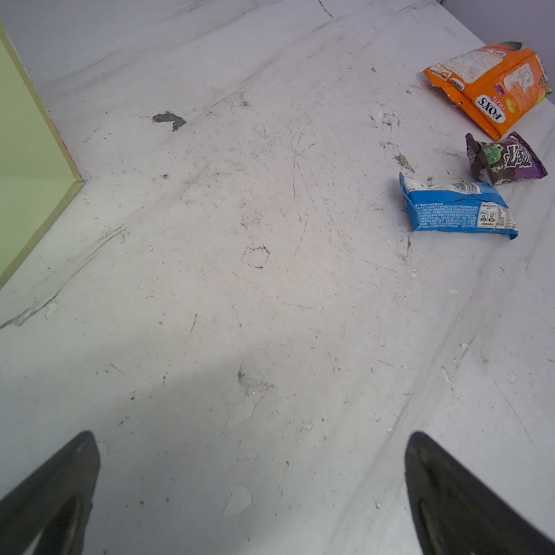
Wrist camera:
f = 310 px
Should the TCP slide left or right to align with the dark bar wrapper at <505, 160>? Right
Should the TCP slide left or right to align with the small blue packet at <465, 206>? Right
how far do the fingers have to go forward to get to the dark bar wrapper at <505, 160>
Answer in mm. 279 millimetres
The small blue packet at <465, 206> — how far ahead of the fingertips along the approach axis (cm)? 22.8 centimetres
